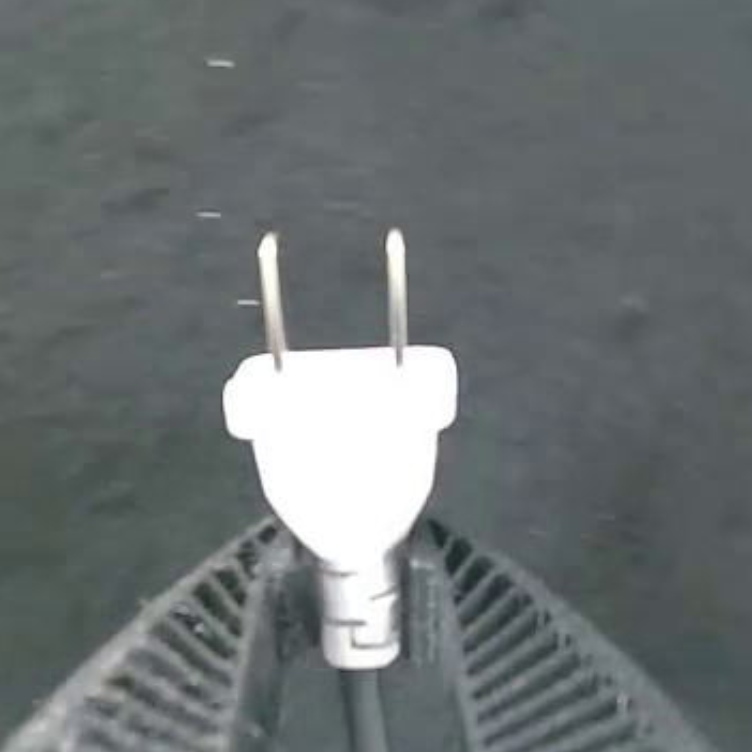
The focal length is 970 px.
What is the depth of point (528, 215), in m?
0.214
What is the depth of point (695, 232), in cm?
21.5
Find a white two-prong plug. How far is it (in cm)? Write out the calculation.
Pixel: (341, 427)
Edge pixels: (225, 415), (434, 464)
Size in the image = √((434 − 225)² + (464 − 415)²) = 215 px
Physical size ≈ 2.5 cm
Depth = focal length × physical size ÷ size in the image = 970 × 2.5 ÷ 215 = 11.3 cm
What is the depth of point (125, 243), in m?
0.206
